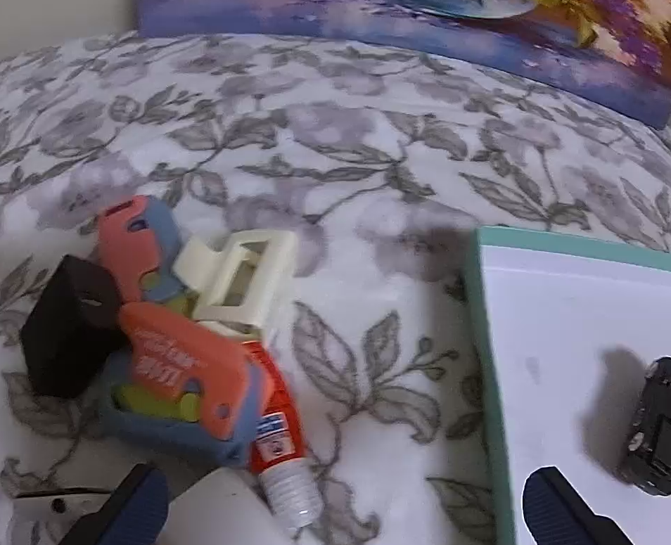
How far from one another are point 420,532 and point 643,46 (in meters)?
0.483

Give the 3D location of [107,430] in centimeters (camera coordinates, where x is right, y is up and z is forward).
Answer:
(-10.2, -6.6, 16.3)

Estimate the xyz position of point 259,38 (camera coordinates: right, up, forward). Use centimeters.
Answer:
(-7.3, 23.4, 37.9)

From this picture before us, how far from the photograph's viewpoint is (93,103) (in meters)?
0.312

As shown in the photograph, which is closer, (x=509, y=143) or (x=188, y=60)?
(x=509, y=143)

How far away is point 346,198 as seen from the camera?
248 mm

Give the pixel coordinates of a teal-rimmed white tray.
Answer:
(503, 395)

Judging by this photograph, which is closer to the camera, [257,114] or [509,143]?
[257,114]

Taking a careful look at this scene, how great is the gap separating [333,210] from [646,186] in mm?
277

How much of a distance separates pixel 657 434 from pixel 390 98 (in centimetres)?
29.0

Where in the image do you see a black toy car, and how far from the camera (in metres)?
[658,425], 0.153 metres

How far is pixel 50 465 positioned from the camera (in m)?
0.149

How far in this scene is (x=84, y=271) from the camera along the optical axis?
0.166 meters

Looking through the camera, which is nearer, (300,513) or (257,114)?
(300,513)

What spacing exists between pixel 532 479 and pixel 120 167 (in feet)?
0.901

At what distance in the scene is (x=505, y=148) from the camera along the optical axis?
295 mm

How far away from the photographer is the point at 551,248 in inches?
8.46

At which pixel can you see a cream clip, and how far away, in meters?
(243, 271), 0.187 meters

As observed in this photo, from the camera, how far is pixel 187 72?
0.339 m

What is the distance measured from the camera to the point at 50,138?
28.4 centimetres
